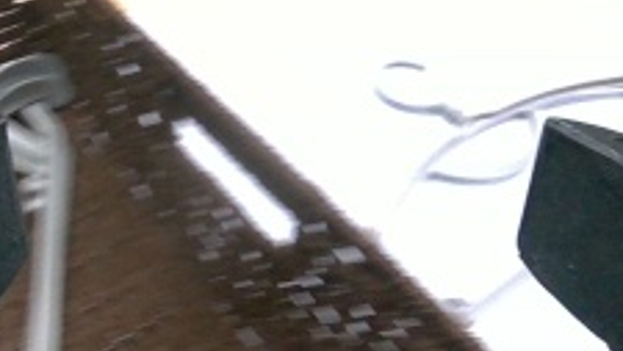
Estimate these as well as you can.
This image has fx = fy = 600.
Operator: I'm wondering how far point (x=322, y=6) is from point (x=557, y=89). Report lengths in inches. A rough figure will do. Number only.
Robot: 8
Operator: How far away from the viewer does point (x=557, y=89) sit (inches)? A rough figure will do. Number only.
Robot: 19
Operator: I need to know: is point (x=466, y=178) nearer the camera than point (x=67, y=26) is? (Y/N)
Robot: N
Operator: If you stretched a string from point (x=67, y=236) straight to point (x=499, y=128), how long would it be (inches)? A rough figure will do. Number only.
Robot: 12
